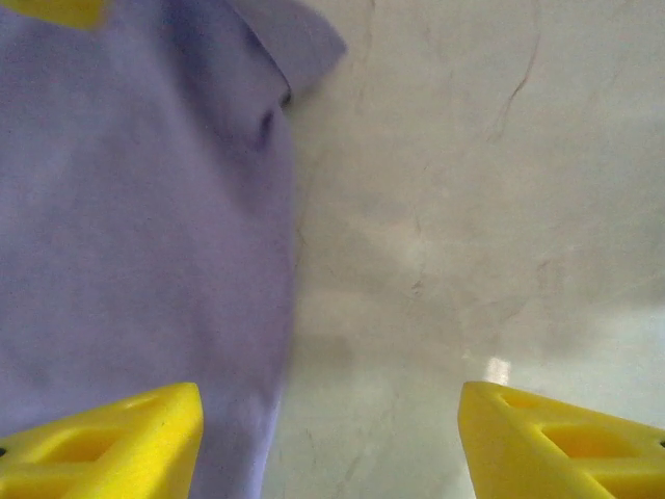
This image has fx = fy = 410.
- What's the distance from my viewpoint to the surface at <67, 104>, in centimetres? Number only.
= 14.0
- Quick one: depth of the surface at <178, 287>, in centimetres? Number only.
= 12.4
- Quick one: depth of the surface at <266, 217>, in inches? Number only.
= 5.2
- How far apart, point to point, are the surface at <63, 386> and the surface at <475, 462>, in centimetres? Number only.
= 11.0
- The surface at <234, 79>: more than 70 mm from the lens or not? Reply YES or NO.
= YES
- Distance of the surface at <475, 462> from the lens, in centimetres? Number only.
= 8.6
